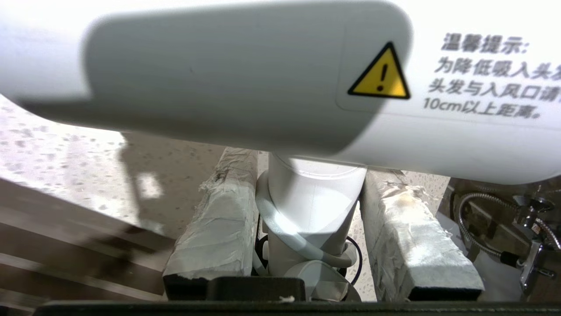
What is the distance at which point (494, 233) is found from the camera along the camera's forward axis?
2.219 feet

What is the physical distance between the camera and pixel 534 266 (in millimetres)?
481

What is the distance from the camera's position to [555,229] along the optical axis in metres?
0.46

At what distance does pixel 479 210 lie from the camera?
2.194 ft

